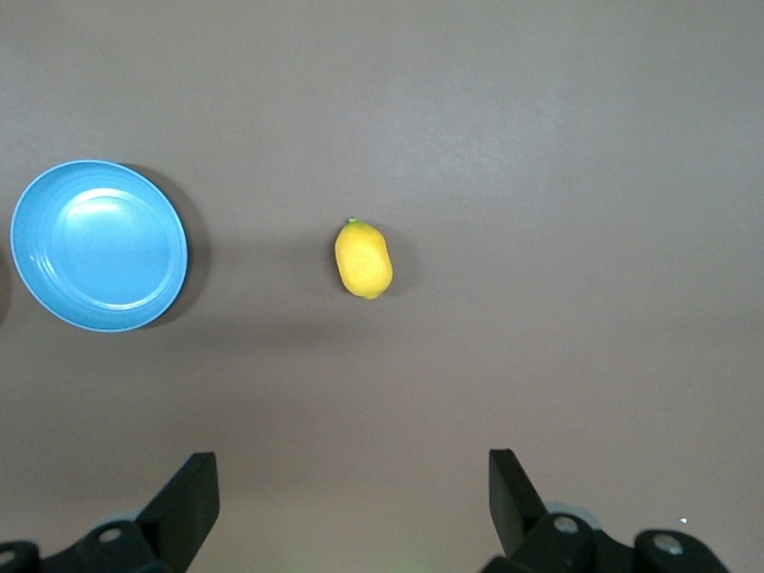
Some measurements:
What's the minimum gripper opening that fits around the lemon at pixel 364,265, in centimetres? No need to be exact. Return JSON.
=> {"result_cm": 6}
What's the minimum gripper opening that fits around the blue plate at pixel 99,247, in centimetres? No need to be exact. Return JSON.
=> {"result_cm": 20}
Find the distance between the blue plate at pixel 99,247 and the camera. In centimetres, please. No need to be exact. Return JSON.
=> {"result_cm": 54}
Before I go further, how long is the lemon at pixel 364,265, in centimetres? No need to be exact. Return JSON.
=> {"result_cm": 10}
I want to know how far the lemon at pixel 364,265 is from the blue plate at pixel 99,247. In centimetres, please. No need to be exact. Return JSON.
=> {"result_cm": 32}
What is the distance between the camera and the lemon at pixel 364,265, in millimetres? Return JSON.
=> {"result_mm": 502}
